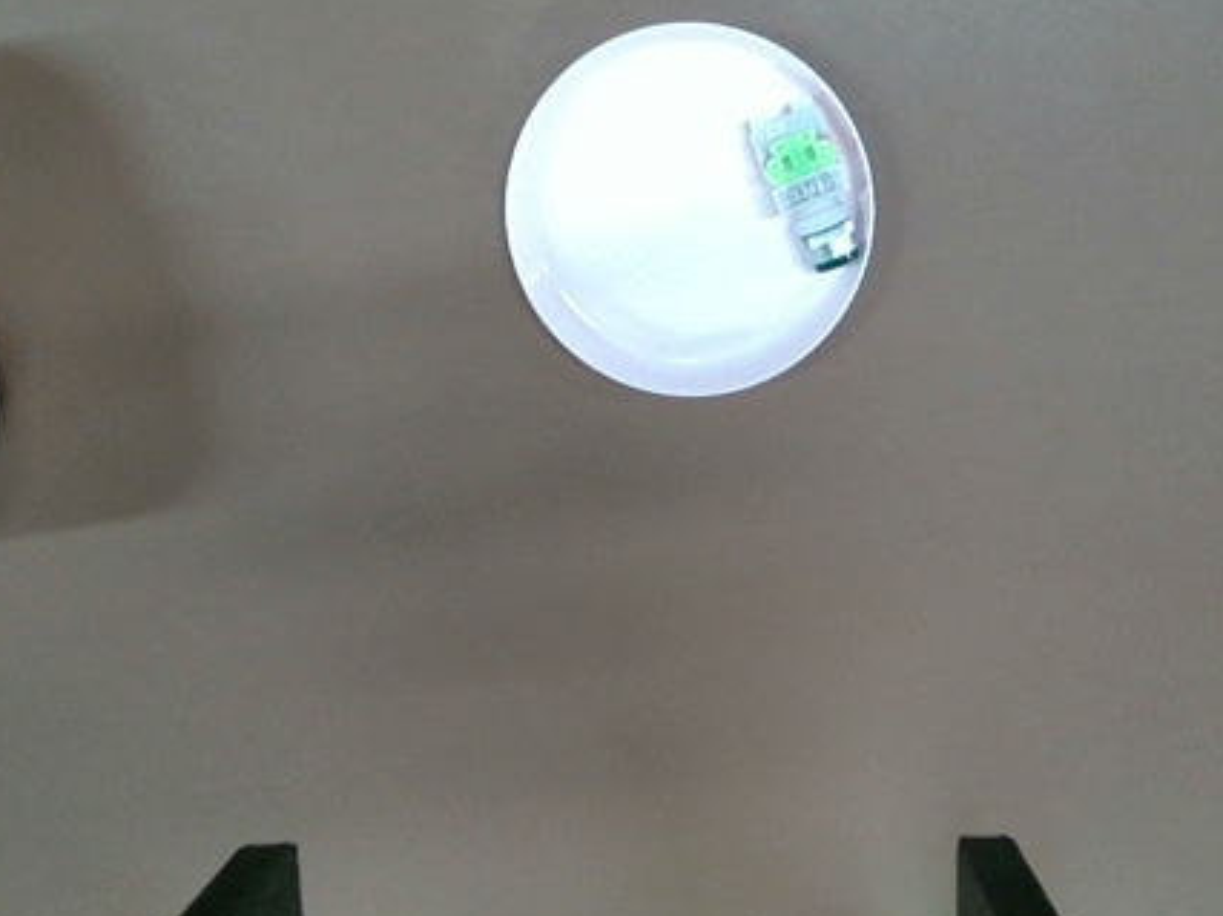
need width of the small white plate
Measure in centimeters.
18.3 centimeters.
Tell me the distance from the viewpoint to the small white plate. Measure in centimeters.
57.4 centimeters.
